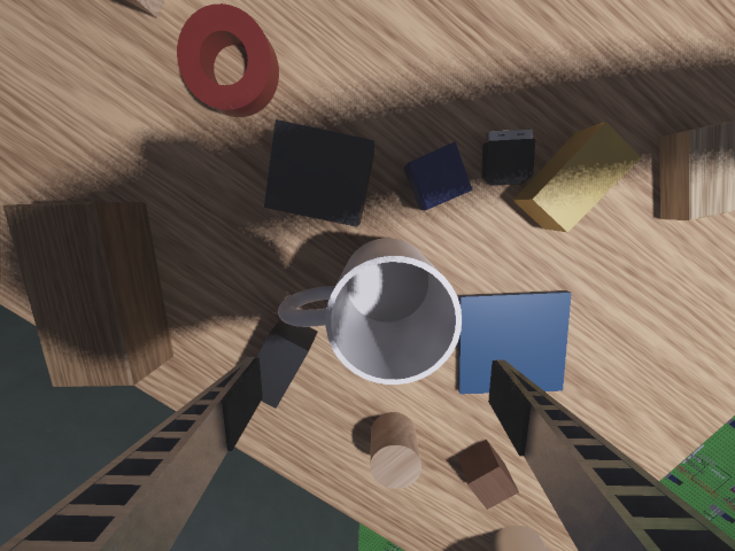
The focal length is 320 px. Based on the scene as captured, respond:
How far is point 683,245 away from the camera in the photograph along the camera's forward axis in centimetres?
24.4

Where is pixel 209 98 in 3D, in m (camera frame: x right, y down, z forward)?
(-0.106, -0.120, 0.213)

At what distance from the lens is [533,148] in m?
0.222

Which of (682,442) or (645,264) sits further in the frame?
(682,442)

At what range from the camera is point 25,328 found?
23.30 inches

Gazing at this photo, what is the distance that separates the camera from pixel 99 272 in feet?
0.689

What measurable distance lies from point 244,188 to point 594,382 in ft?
1.087

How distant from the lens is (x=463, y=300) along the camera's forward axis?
251mm

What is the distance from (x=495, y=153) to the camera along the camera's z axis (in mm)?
223

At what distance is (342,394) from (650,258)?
0.272m

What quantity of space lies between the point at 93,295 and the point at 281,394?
0.145 metres

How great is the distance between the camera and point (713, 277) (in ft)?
0.816

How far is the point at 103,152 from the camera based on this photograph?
0.790 ft

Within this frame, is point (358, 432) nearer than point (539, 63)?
No

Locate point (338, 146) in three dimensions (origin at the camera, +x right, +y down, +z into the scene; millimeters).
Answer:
(-18, -79, 193)

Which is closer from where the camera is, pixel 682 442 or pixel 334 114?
pixel 334 114

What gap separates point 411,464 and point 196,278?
228 mm
